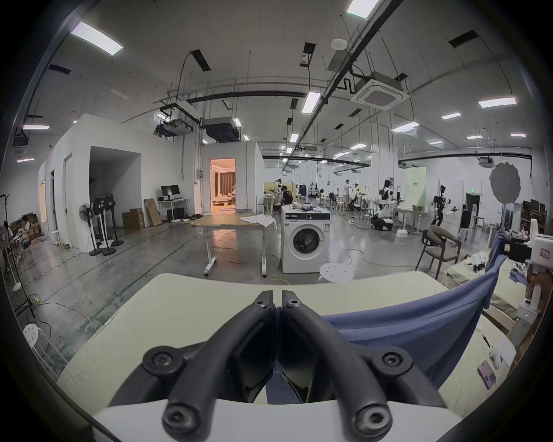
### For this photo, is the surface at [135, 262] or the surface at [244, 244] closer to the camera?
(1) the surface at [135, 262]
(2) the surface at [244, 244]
1

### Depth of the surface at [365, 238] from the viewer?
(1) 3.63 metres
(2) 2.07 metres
1

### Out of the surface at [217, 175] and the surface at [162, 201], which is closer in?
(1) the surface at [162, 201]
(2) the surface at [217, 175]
1

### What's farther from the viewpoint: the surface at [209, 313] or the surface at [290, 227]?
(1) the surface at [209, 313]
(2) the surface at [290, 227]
2

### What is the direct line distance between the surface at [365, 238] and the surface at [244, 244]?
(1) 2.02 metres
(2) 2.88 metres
2

